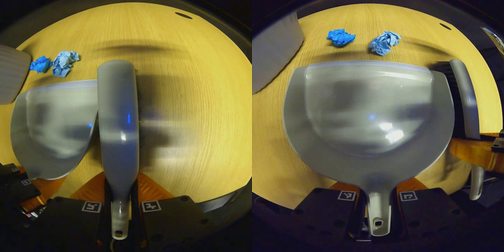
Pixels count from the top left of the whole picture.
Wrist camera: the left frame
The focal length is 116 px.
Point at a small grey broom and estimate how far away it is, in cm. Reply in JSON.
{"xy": [117, 126], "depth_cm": 9.0}
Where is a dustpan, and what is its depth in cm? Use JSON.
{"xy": [51, 129], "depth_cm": 19.0}
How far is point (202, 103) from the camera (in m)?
0.115
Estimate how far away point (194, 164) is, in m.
0.137
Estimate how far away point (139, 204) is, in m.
0.073
